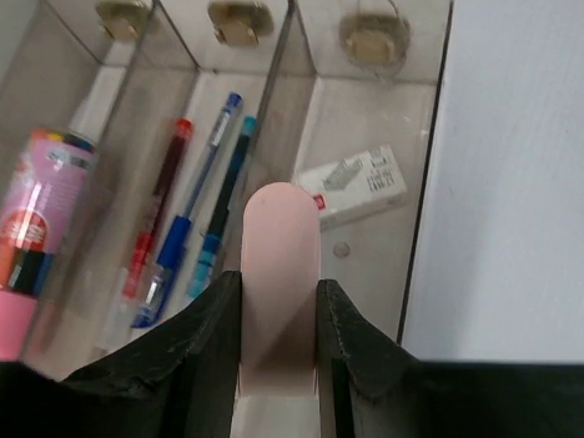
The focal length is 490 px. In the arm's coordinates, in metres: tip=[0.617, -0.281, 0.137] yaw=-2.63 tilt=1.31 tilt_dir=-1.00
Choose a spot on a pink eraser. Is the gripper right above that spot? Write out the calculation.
Pink eraser: pixel (280, 261)
Where the gripper would land: (278, 288)
Offset right in the picture ≈ 0.004 m
Offset up in the picture ≈ 0.003 m
Picture right, in the arm's axes = (cos(yaw), sin(yaw)) = (cos(-2.63), sin(-2.63)) = (-0.872, -0.490)
Picture up, in the arm's axes = (-sin(yaw), cos(yaw)) = (0.490, -0.872)
Move = offset right · picture right + offset up · picture up = 0.004 · (-0.872, -0.490) + 0.003 · (0.490, -0.872) = (-0.002, -0.005) m
New position = tip + move = (0.617, -0.281) + (-0.002, -0.005) = (0.615, -0.286) m
Length of the move = √((-0.002)² + (-0.005)²) = 0.005 m
Lined up (within 0.02 m)? 0.005 < 0.02, so yes
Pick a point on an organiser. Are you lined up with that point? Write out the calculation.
Organiser: pixel (429, 117)
Where the gripper would land: (278, 288)
Offset right in the picture ≈ 0.057 m
Offset up in the picture ≈ 0.126 m
Picture right, in the arm's axes = (cos(yaw), sin(yaw)) = (cos(-2.63), sin(-2.63)) = (-0.872, -0.490)
Picture up, in the arm's axes = (-sin(yaw), cos(yaw)) = (0.490, -0.872)
Move = offset right · picture right + offset up · picture up = 0.057 · (-0.872, -0.490) + 0.126 · (0.490, -0.872) = (0.012, -0.138) m
New position = tip + move = (0.617, -0.281) + (0.012, -0.138) = (0.629, -0.419) m
Length of the move = √(0.012² + (-0.138)²) = 0.139 m
Lined up (within 0.02 m)? 0.139 ≥ 0.02, so no
